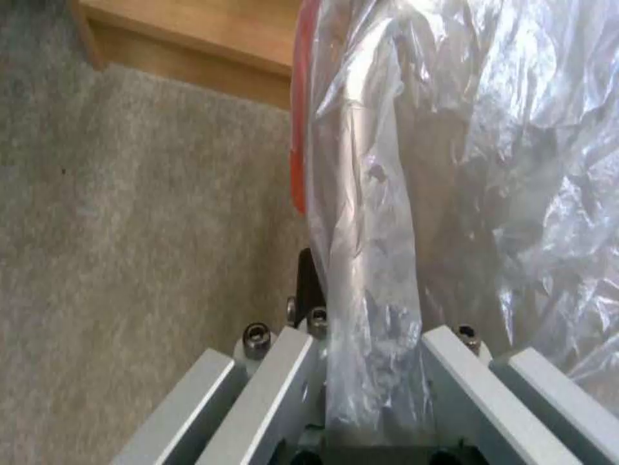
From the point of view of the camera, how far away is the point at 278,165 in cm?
38.3

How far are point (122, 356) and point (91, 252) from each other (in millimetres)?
86

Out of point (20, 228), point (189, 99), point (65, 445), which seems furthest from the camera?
point (189, 99)

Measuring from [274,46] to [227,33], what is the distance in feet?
0.171

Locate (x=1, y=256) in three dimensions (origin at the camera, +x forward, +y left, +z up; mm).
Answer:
(295, 293, -14)

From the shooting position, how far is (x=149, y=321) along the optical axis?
30.7 centimetres

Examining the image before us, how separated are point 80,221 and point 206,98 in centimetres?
17.2

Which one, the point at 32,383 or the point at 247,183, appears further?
the point at 247,183

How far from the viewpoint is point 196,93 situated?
0.390 meters

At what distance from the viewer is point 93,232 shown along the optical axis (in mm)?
319

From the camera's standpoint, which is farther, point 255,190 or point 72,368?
point 255,190

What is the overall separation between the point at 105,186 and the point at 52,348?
5.04 inches

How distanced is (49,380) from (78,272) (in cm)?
7.5

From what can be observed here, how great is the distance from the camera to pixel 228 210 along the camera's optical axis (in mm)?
356

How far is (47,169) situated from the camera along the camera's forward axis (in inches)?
12.88

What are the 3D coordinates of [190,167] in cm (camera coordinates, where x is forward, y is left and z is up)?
(36.1, 13.9, 5.8)

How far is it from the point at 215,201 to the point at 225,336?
11.4cm

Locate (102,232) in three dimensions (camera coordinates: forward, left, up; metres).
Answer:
(0.321, 0.215, 0.002)

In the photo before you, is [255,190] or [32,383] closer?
[32,383]

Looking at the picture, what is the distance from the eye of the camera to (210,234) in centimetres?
34.4

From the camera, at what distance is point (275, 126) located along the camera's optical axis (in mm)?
398

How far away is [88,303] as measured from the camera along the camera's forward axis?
0.300 m

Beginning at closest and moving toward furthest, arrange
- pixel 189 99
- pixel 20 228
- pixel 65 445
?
pixel 65 445
pixel 20 228
pixel 189 99
